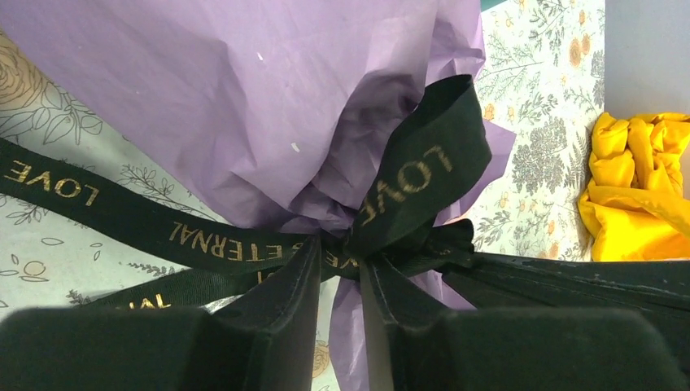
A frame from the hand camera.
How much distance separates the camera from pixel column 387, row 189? 10.4cm
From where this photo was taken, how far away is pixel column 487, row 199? 39.1cm
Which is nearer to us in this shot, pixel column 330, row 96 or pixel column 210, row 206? pixel column 330, row 96
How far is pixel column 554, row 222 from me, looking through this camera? 49.6cm
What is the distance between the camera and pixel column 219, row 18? 9.1cm
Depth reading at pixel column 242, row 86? 9.6cm
